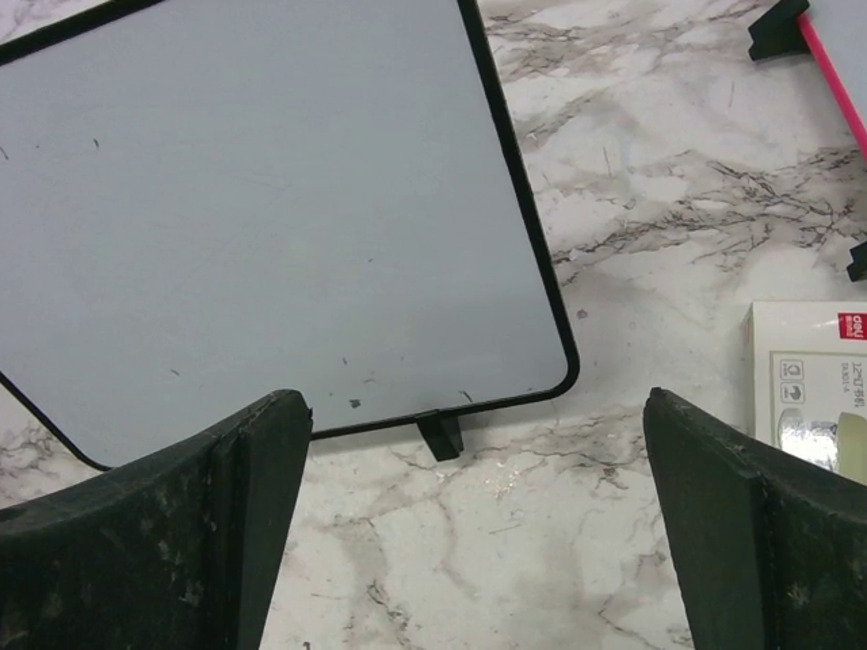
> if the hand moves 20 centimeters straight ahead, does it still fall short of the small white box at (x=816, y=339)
nope
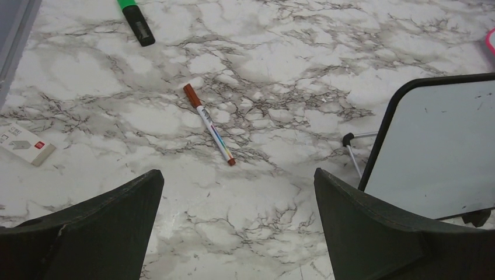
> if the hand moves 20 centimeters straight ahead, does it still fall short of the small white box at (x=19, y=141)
nope
